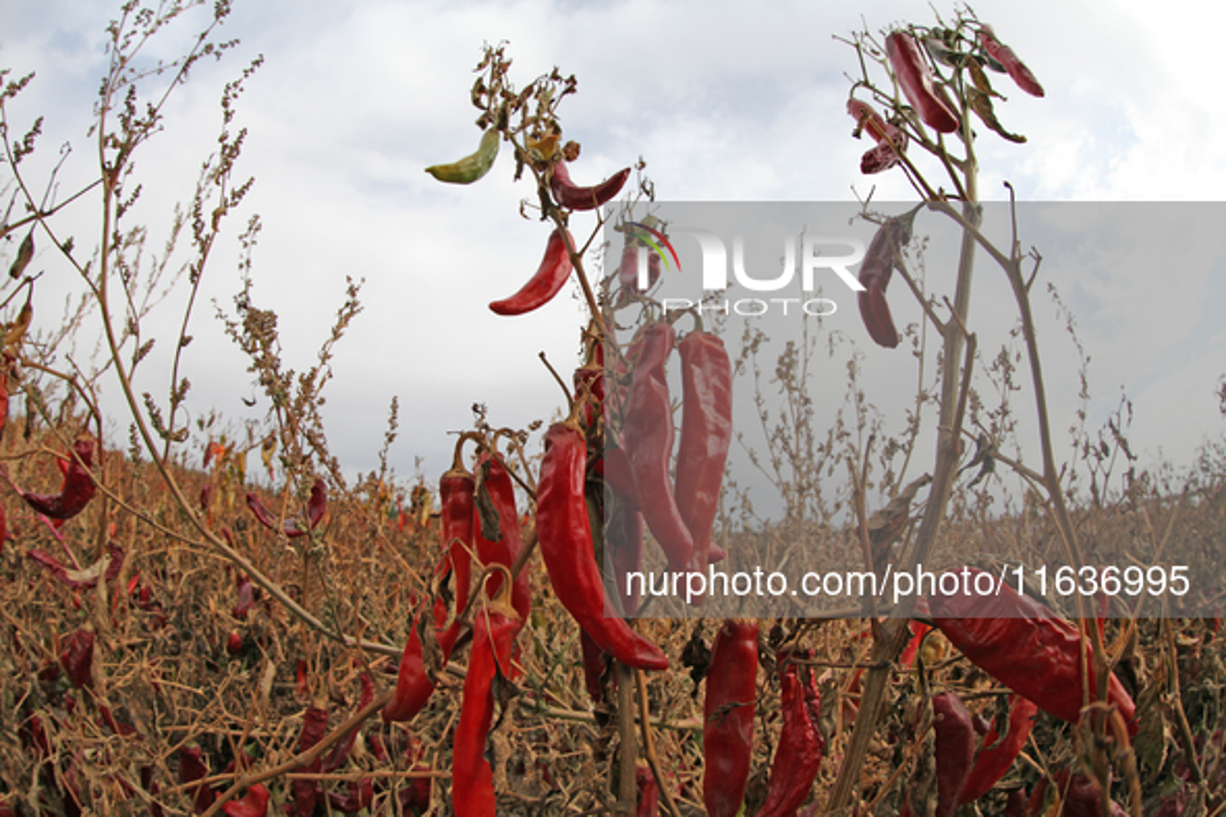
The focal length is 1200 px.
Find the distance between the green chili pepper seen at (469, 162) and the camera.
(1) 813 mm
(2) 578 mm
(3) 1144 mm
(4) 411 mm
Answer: (1) 813 mm
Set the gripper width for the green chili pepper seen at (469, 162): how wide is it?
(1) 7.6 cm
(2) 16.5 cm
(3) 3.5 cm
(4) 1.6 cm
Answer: (4) 1.6 cm
